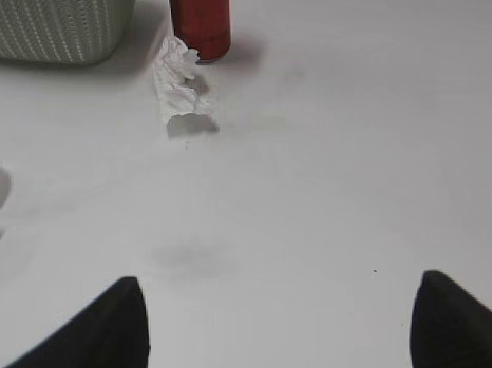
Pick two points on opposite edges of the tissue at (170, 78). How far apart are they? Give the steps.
Actual span ≈ 3.5 cm
Edges: (155, 82), (193, 73)
Span in the image = √((193 - 155)² + (82 - 73)²) = 39 px
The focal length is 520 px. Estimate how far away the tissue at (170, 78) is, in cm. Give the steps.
Depth = focal length · actual span / span in the image = 520 · 3.5 / 39 = 46.7 cm
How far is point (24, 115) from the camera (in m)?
0.456
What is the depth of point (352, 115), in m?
0.483
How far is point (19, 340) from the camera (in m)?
0.339
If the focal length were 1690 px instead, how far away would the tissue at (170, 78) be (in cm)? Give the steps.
Depth = focal length · actual span / span in the image = 1690 · 3.5 / 39 = 151.7 cm
